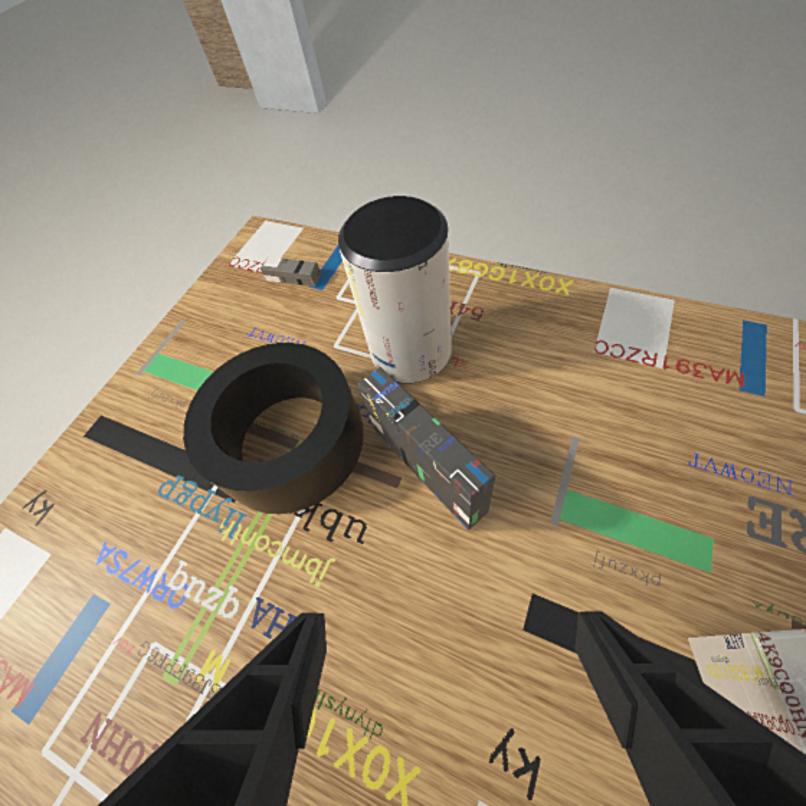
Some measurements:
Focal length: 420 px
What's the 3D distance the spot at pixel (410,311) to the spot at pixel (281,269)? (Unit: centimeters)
19.4
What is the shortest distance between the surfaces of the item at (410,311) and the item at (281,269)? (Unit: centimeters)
9.3
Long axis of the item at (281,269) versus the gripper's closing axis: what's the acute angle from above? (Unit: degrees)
16
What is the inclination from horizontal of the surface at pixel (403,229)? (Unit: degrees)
0
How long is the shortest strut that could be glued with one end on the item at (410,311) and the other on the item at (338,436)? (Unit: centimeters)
3.0
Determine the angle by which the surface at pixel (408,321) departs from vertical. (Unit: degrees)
0
